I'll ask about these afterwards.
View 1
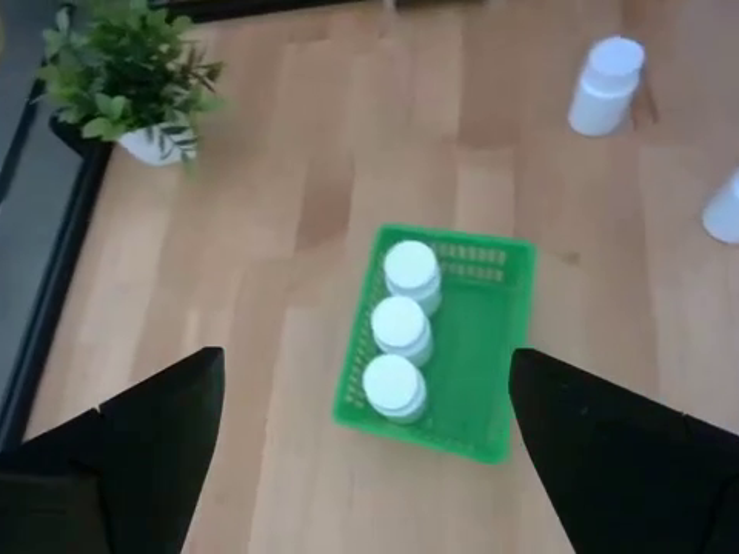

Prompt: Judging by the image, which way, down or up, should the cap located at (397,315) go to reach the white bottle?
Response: up

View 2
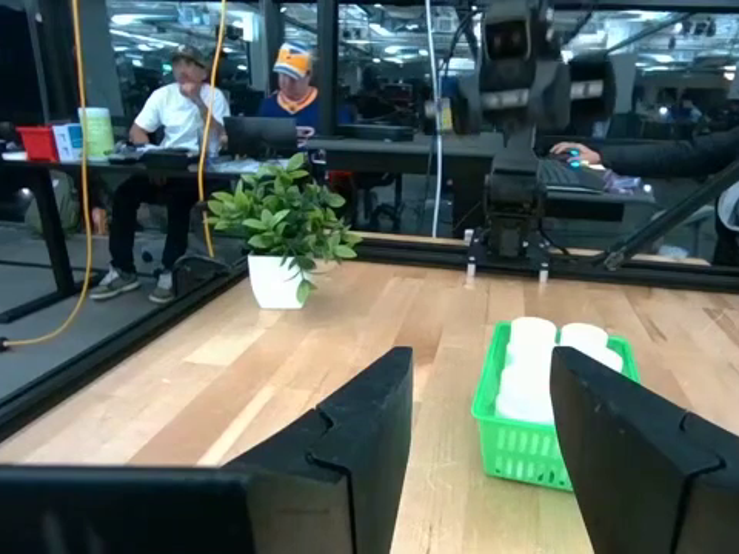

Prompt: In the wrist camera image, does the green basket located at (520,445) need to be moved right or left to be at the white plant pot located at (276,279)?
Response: left

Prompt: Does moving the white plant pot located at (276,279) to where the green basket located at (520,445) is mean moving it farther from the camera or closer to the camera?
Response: closer

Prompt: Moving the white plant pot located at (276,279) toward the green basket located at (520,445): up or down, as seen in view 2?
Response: down

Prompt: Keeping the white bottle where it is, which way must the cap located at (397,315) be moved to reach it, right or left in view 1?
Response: right

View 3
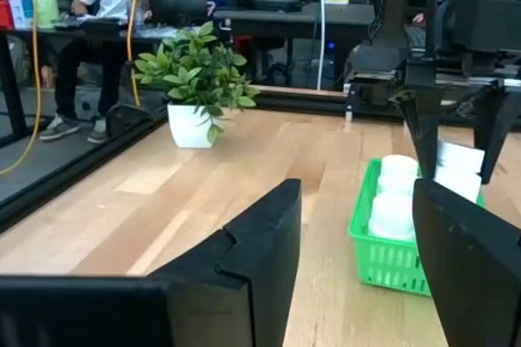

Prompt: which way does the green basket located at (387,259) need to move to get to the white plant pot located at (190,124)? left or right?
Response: left

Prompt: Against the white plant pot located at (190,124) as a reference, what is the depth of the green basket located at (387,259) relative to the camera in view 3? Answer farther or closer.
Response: closer

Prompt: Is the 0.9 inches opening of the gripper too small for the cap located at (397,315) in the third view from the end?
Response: Yes

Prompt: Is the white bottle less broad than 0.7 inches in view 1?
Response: No

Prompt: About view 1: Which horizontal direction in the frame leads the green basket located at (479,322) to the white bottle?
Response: right

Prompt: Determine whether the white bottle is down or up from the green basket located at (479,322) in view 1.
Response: up

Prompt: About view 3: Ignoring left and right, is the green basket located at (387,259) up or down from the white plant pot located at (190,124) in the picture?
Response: down

